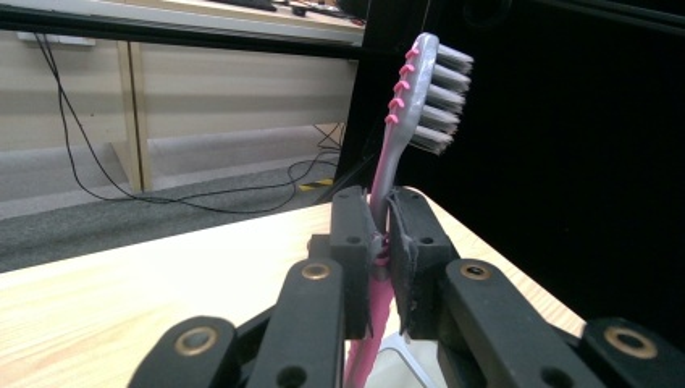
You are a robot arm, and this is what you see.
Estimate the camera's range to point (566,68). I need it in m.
Looks like 1.00 m.

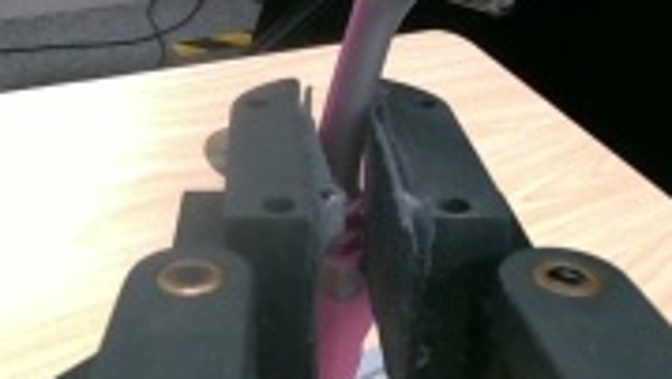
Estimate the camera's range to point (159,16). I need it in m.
Looks like 1.85 m.

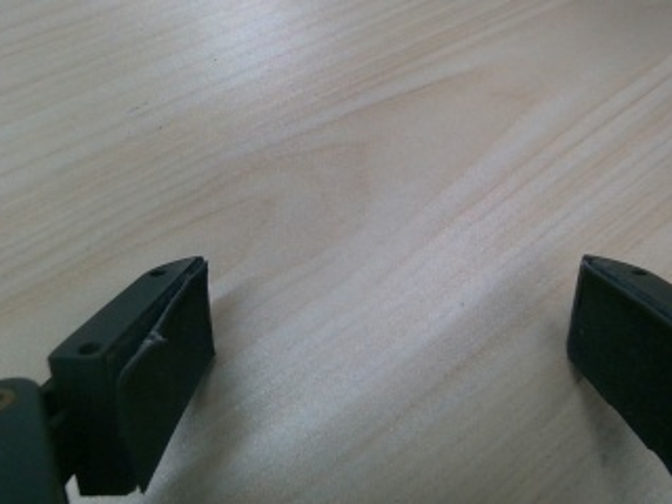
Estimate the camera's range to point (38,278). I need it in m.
Looks like 0.11 m.

